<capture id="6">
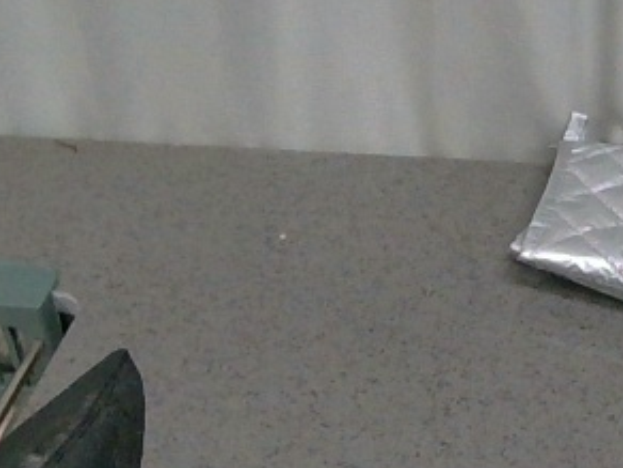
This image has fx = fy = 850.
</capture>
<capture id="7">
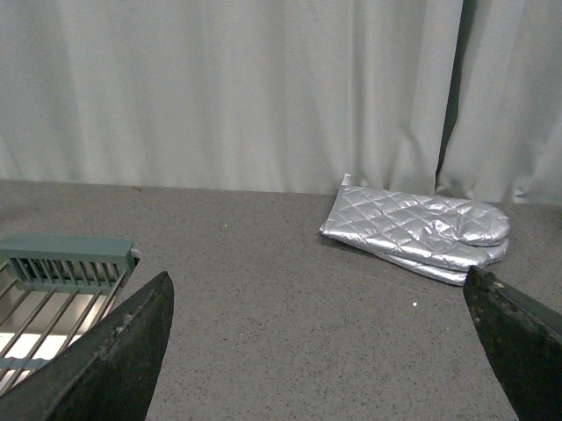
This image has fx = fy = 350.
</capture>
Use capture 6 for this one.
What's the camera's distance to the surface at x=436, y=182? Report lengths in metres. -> The surface at x=436, y=182 sits 0.624 meters from the camera.
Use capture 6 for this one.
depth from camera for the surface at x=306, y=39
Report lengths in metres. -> The surface at x=306, y=39 appears at a camera distance of 0.612 meters.
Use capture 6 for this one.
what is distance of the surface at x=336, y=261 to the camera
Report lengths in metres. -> The distance from the camera to the surface at x=336, y=261 is 0.548 meters.
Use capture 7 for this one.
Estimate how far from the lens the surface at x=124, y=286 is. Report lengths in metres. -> The image puts the surface at x=124, y=286 at a depth of 0.475 meters.
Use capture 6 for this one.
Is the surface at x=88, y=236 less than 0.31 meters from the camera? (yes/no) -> No.
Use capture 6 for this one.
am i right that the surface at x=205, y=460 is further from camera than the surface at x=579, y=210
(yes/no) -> No.
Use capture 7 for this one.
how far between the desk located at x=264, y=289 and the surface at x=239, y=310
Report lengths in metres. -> The real-world distance between the desk located at x=264, y=289 and the surface at x=239, y=310 is approximately 0.046 meters.
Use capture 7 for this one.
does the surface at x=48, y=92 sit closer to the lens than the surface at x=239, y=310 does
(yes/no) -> No.
